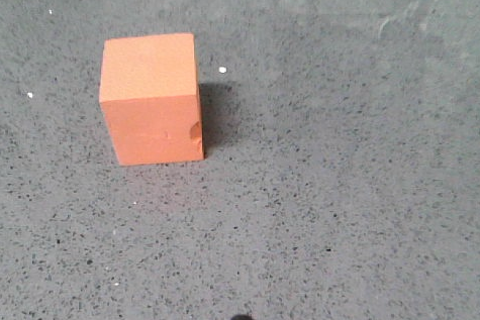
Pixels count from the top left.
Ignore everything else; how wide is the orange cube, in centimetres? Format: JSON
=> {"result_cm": 6.0}
